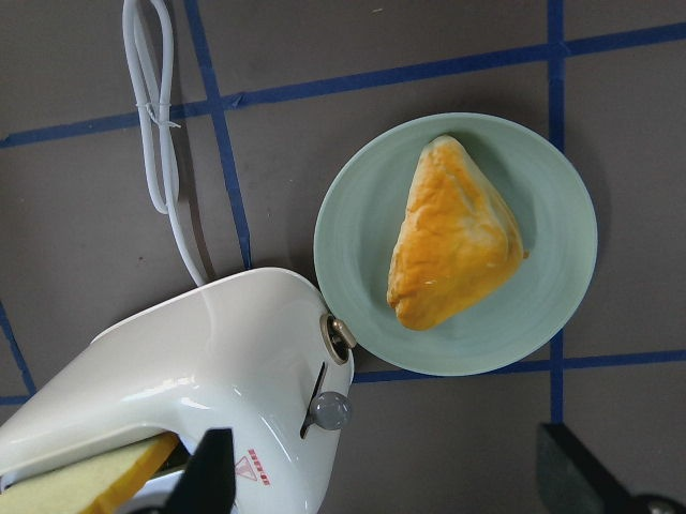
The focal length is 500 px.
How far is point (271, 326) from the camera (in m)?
0.318
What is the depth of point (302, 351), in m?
0.318
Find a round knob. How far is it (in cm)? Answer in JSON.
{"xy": [329, 407], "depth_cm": 28.0}
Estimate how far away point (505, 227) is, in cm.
33.4
